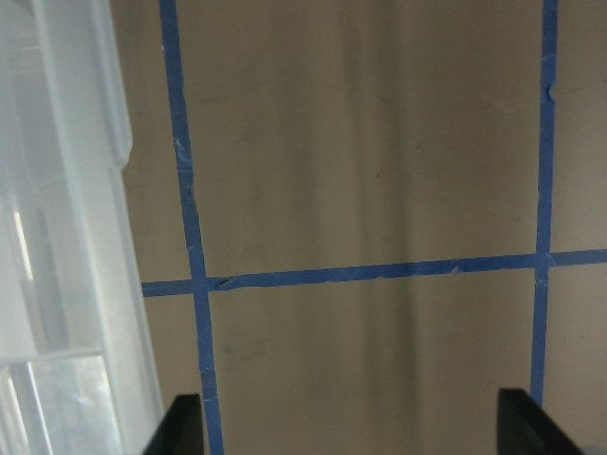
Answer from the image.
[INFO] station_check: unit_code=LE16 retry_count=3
So how far away from us is the blue tape grid at <193, 291> in this picture? Somewhere near 32.8 cm.
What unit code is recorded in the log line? LE16
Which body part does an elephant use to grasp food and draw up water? An elephant uses its trunk to grasp food and draw up water.
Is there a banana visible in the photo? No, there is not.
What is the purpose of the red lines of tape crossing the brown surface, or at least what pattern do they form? The lines are blue rather than red, and they form a grid pattern.
Estimate how far from the lens point <351, 344> is. It's 34.1 cm away.
how far point <376, 57> from point <441, 146> approx 7.1 cm
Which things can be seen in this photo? The photo shows a clear plastic object at the left, a brown surface marked with blue lines, and dark gripper tips at the lower edge.
What's the distance from my viewpoint to point <376, 57>? Roughly 30.2 cm from the viewpoint.
